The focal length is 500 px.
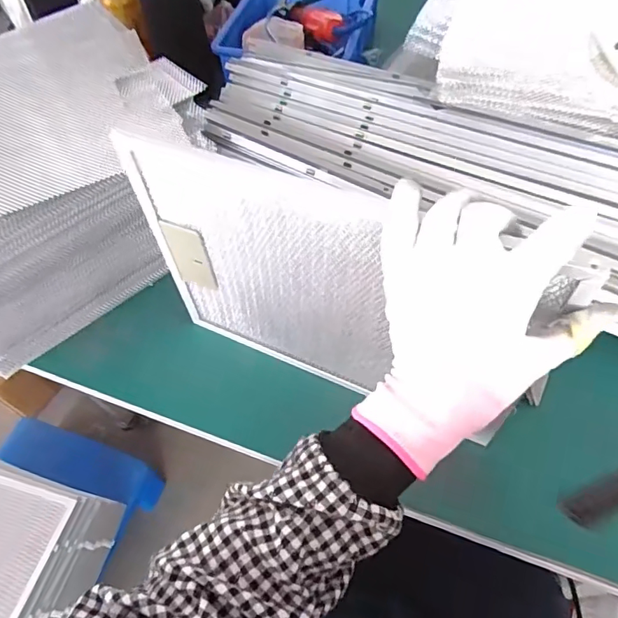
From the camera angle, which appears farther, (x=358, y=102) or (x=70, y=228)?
(x=358, y=102)

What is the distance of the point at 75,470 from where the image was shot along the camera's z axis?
1.236 meters

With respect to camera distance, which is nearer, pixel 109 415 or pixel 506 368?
pixel 506 368

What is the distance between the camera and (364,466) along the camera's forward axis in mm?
308

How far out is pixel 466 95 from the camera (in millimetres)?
519

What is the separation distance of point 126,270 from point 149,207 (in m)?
0.189

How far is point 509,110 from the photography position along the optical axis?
518 mm

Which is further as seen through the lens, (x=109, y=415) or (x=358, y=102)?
(x=109, y=415)

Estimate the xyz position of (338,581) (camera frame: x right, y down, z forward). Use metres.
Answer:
(0.020, 0.182, 0.329)

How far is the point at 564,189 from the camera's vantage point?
566 mm

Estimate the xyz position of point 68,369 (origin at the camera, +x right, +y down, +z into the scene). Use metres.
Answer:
(-0.303, 0.076, 0.621)

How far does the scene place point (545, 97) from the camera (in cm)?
49.7

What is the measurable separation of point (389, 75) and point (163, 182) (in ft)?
1.044

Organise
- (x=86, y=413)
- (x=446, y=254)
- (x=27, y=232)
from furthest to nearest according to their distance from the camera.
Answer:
1. (x=86, y=413)
2. (x=27, y=232)
3. (x=446, y=254)

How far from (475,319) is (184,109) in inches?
13.85

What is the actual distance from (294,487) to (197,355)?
1.463 ft

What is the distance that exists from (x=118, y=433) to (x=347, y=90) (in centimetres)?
121.8

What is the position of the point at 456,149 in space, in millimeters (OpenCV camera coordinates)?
(172, -185, 584)

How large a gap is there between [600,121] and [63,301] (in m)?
0.589

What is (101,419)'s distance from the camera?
1.419 metres

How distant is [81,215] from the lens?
1.648ft

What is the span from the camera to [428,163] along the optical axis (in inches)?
23.04

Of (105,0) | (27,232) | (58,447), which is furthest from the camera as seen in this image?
(58,447)
